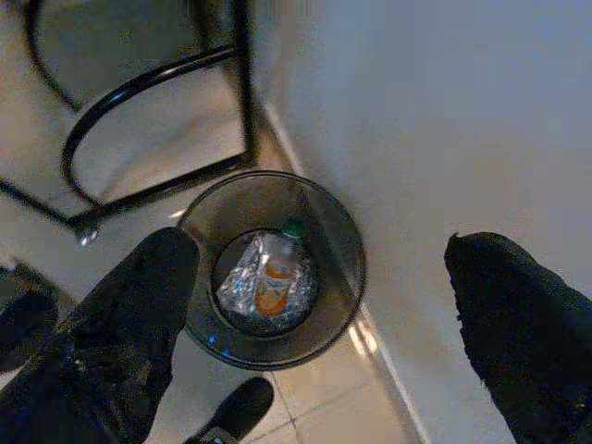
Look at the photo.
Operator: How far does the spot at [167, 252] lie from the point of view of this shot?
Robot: approx. 86 millimetres
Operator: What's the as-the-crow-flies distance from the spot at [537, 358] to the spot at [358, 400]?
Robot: approx. 647 millimetres
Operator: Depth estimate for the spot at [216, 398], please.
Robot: approx. 642 millimetres
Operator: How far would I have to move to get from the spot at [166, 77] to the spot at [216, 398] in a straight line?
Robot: approx. 517 millimetres
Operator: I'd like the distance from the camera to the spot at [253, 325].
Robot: approx. 636 millimetres
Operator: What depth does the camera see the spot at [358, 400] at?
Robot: approx. 644 millimetres
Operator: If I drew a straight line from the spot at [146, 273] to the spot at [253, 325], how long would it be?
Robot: approx. 587 millimetres
